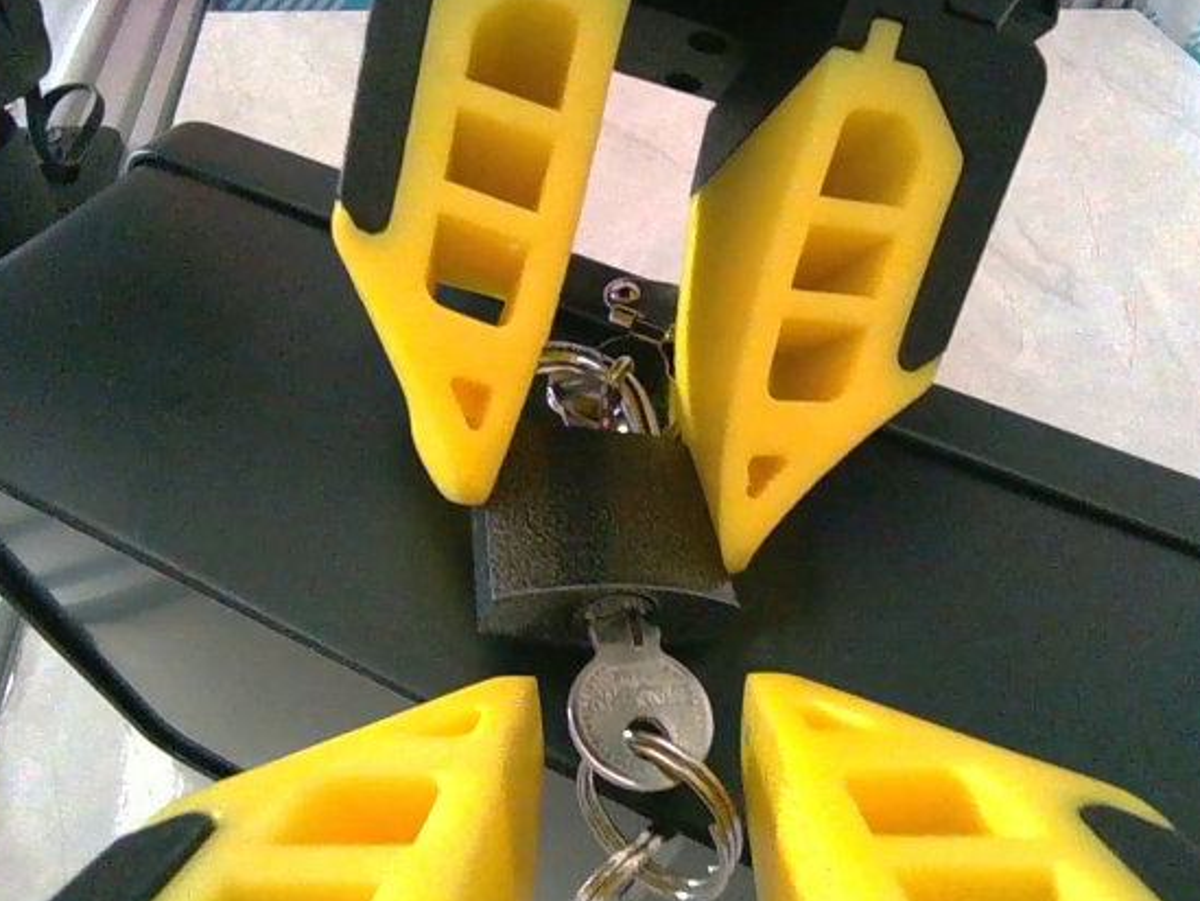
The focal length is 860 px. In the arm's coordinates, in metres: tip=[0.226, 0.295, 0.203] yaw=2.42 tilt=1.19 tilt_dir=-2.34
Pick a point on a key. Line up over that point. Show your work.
Key: pixel (630, 685)
Spot straight below the gripper: (637, 737)
Gap right in the image ≈ 0.000 m
Gap up in the image ≈ 0.006 m
Image right, in the arm's axes = (cos(yaw), sin(yaw)) = (cos(2.42), sin(2.42)) = (-0.751, 0.661)
Image up, in the arm's axes = (-sin(yaw), cos(yaw)) = (-0.661, -0.751)
Move = gap right · image right + gap up · image up = 0.000 · (-0.751, 0.661) + 0.006 · (-0.661, -0.751) = (-0.004, -0.005) m
Goal = tip + move = (0.226, 0.295) + (-0.004, -0.005) = (0.222, 0.290) m
Distance to move = √((-0.004)² + (-0.005)²) = 0.006 m
Already lined up (within 0.02 m)? 0.006 < 0.02, so yes
